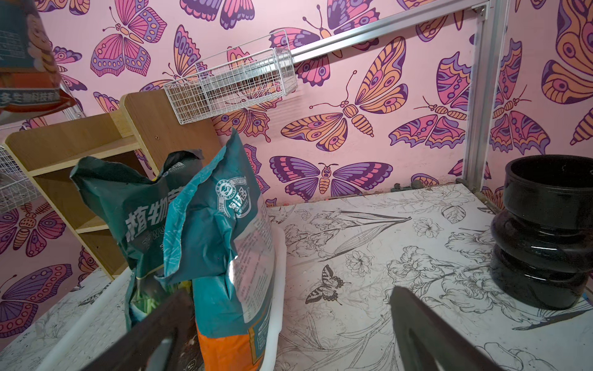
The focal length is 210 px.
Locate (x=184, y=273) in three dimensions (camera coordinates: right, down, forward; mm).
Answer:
(-95, 76, 186)

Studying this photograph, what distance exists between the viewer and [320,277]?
428 millimetres

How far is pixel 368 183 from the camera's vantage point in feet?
2.167

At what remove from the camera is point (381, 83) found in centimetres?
54.4

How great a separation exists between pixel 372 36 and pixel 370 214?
1.320ft

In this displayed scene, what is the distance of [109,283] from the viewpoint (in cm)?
58.6

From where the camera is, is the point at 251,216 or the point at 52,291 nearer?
the point at 251,216

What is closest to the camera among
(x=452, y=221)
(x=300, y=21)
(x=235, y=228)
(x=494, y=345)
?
(x=235, y=228)

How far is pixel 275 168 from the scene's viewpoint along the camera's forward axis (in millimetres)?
701

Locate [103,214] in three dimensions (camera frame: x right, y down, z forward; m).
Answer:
(-0.190, 0.030, 0.210)

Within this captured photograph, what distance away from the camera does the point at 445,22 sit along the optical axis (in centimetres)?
46.9

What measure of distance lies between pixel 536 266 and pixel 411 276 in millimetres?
159

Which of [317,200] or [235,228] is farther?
[317,200]

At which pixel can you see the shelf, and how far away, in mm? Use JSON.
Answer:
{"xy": [67, 141], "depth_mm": 517}

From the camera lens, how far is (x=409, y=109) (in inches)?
21.92

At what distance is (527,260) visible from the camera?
274mm

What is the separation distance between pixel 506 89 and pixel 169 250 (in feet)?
2.196

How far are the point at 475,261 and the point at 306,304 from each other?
1.025 feet
